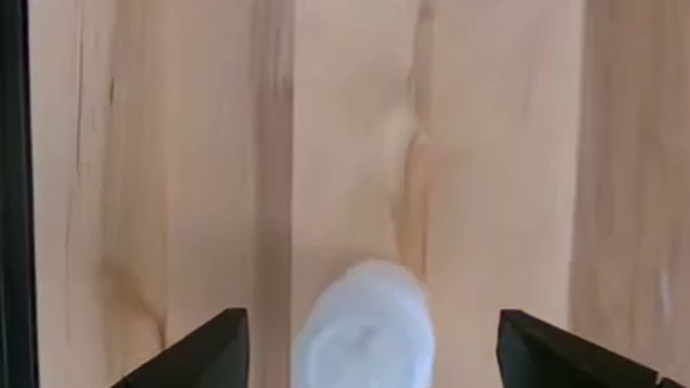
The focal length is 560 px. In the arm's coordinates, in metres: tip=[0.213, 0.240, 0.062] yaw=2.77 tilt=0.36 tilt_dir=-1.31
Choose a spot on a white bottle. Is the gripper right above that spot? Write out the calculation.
White bottle: at (363, 356)
Going straight down, the gripper lands at: (391, 312)
Offset right in the picture ≈ -0.007 m
Offset up in the picture ≈ -0.010 m
Picture right, in the arm's axes = (cos(yaw), sin(yaw)) = (cos(2.77), sin(2.77)) = (-0.932, 0.363)
Picture up, in the arm's axes = (-sin(yaw), cos(yaw)) = (-0.363, -0.932)
Move = offset right * picture right + offset up * picture up = -0.007 * (-0.932, 0.363) + (-0.010) * (-0.363, -0.932) = (0.010, 0.007) m
Target = tip + move = (0.213, 0.240) + (0.010, 0.007) = (0.223, 0.247) m
Distance to move = sqrt(0.010^2 + 0.007^2) = 0.012 m
Lined up (within 0.02 m)? 0.012 < 0.02, so yes
